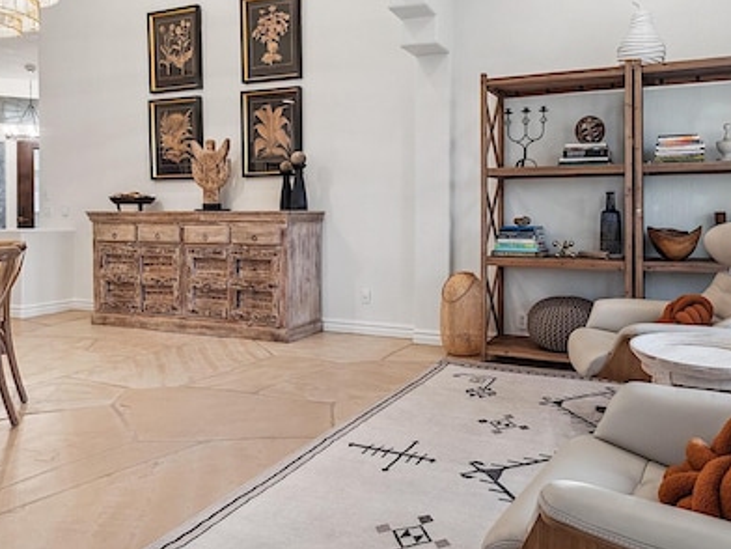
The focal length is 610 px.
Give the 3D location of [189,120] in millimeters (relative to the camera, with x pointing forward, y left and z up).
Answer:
(5742, 1592, 1414)

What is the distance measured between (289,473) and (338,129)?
11.0 ft

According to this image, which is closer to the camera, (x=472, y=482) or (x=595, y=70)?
(x=472, y=482)

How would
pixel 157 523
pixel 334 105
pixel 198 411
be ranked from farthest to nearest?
pixel 334 105
pixel 198 411
pixel 157 523

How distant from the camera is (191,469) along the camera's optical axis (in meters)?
2.51

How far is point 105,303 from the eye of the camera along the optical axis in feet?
18.8

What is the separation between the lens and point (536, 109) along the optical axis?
4.34 metres

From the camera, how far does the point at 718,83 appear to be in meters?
3.70

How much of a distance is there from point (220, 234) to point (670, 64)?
3551mm

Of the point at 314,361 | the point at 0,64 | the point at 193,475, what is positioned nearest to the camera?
the point at 193,475

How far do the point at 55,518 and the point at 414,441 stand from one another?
1343 millimetres

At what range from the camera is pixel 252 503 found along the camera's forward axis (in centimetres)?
216

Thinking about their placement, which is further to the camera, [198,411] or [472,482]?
[198,411]

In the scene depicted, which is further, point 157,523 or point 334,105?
point 334,105

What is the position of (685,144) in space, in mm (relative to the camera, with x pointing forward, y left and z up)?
(3513, -1968, 798)

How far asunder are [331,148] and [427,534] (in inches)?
149

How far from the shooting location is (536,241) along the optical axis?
13.1 ft

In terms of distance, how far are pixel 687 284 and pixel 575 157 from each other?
3.67ft

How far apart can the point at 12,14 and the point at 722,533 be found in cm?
516

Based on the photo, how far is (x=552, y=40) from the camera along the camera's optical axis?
4.25 meters

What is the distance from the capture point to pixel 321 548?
1843mm

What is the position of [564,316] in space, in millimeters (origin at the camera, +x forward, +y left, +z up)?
(3820, -1294, -273)

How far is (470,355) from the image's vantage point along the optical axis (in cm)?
430
